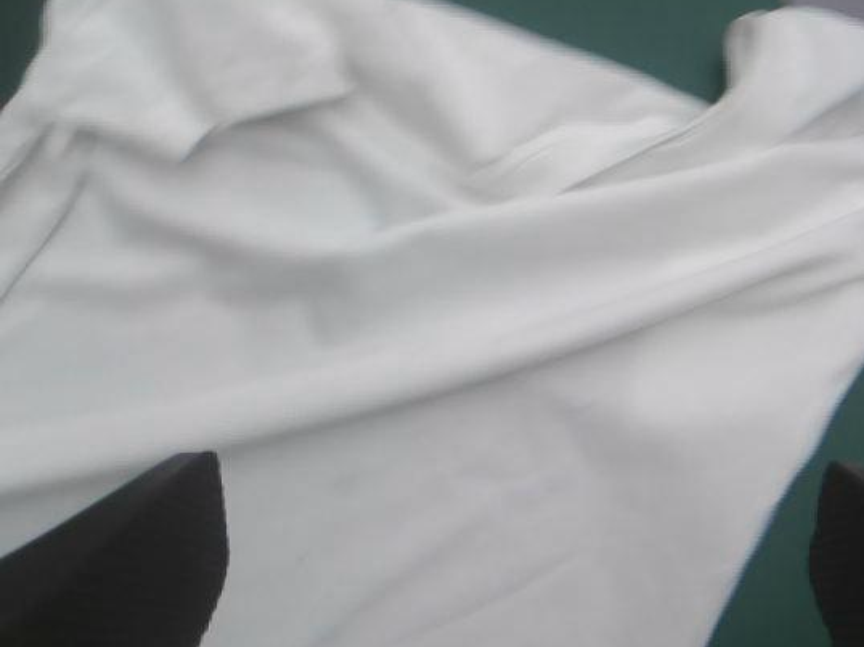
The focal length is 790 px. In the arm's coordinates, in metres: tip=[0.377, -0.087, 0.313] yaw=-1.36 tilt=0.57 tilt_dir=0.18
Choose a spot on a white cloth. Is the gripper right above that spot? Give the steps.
White cloth: at (484, 358)
Going straight down, the gripper lands at: (503, 483)
Gap right in the picture: about -0.010 m
Gap up in the picture: about 0.054 m
Picture right, in the arm's axes = (cos(yaw), sin(yaw)) = (cos(-1.36), sin(-1.36)) = (0.209, -0.978)
Picture up, in the arm's axes = (-sin(yaw), cos(yaw)) = (0.978, 0.209)
Move = gap right * picture right + gap up * picture up = -0.010 * (0.209, -0.978) + 0.054 * (0.978, 0.209) = (0.051, 0.021) m
New position = tip + move = (0.377, -0.087) + (0.051, 0.021) = (0.428, -0.066) m
Distance to move = sqrt(0.051^2 + 0.021^2) = 0.055 m
Lined up (within 0.02 m)? 0.055 >= 0.02, so no
